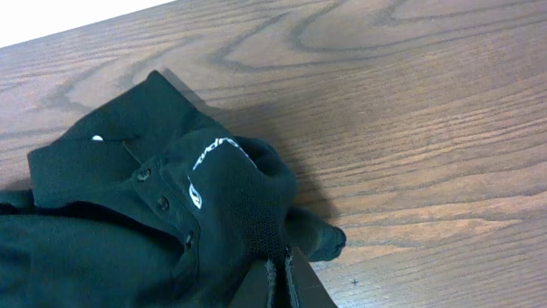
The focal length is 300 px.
Seen from the camera, pixel <73, 82> lies at a depth of 360mm.
From the viewpoint of this photo, pixel <14, 81> is 372mm away.
The z-distance from the camera to pixel <125, 126> is 307mm.
Relative to the camera, pixel <282, 76> sits at a depth of 328mm.
Measured from the camera, pixel <340, 124> is 305mm away.
Measured in 3D, the distance from pixel <14, 81> to pixel <260, 19> is 314mm.
Going straight from pixel <15, 176> to pixel <73, 82> covers 124mm.
